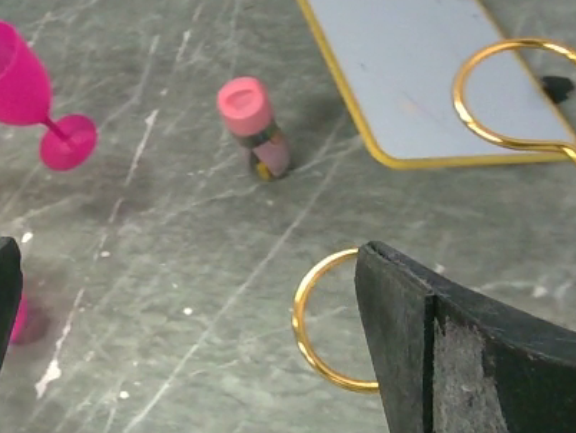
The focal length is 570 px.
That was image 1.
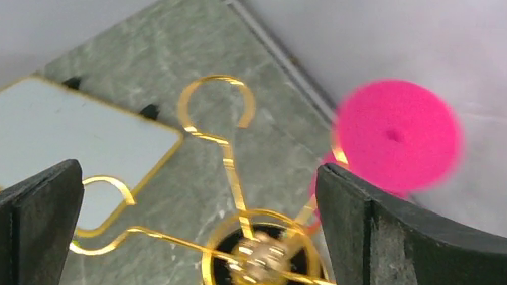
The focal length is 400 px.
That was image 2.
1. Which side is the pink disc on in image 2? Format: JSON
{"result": "right"}
